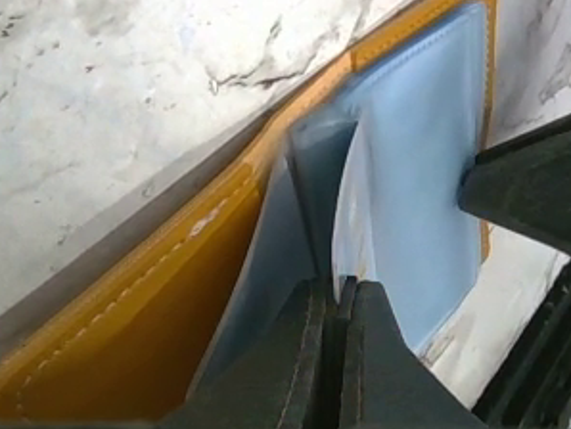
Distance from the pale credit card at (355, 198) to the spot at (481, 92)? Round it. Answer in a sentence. It's about 0.07 m.
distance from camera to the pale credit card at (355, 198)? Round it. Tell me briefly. Roughly 0.17 m from the viewpoint.
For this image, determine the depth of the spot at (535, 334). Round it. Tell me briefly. Roughly 0.34 m.
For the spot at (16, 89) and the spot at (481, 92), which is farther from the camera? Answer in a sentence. I think the spot at (481, 92).
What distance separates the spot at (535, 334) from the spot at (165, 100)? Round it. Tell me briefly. Roughly 0.26 m.
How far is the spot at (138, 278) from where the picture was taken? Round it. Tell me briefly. 0.13 m.
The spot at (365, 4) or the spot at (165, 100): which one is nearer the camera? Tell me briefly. Looks like the spot at (165, 100).
